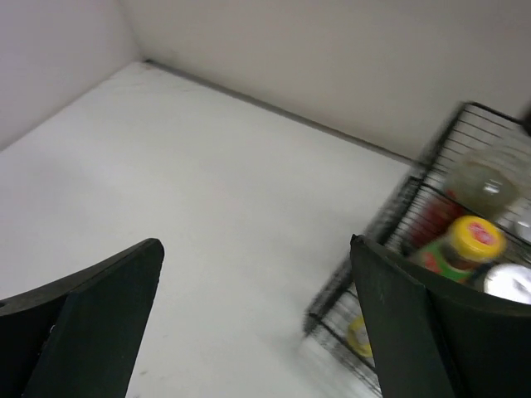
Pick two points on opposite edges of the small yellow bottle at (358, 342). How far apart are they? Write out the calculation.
True span ~ 3.4 cm
Endpoints: (353, 321), (362, 354)
Span in pixels = sqrt((362 - 353)**2 + (354 - 321)**2) = 34 px
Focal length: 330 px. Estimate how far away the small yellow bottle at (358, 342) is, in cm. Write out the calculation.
Depth = focal length * true span / span in pixels = 330 * 3.4 / 34 = 33.0 cm
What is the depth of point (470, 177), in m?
0.29
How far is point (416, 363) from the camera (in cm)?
8.6
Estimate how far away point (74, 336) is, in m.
0.08
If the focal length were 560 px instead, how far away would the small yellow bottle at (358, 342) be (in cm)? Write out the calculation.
Depth = focal length * true span / span in pixels = 560 * 3.4 / 34 = 56.0 cm
